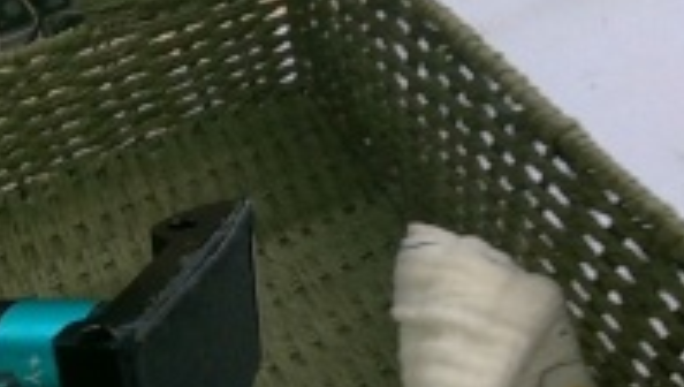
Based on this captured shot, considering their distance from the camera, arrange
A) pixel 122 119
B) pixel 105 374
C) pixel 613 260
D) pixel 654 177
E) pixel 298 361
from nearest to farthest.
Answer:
pixel 105 374 < pixel 613 260 < pixel 298 361 < pixel 654 177 < pixel 122 119

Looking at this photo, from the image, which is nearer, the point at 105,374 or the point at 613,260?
the point at 105,374

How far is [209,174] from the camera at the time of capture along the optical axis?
349 mm

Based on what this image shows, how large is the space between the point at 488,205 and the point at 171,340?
177mm

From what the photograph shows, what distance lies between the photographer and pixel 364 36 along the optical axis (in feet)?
0.928

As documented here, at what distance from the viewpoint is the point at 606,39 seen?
403 mm

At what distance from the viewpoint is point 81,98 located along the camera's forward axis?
1.109ft

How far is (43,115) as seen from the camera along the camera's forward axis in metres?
0.335

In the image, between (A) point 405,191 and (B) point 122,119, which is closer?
(A) point 405,191

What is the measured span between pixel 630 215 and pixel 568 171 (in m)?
0.024

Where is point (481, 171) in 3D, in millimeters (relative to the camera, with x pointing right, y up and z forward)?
(45, 7, 235)

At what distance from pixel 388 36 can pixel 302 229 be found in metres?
0.096

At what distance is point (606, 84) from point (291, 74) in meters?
0.161

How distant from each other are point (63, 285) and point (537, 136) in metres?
0.206

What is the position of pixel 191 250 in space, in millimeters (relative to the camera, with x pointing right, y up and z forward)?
(-17, -7, 88)

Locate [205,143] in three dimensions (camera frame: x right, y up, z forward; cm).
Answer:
(-6.2, 2.3, 36.2)

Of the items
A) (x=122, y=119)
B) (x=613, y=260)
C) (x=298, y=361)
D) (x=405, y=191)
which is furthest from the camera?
(x=122, y=119)

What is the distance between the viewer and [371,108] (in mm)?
307

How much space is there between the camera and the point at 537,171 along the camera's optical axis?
20.5 cm

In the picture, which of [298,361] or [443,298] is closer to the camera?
[443,298]

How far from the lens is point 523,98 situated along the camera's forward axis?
19.7 cm

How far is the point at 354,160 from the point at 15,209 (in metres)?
0.147

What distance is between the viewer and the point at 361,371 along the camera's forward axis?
270mm
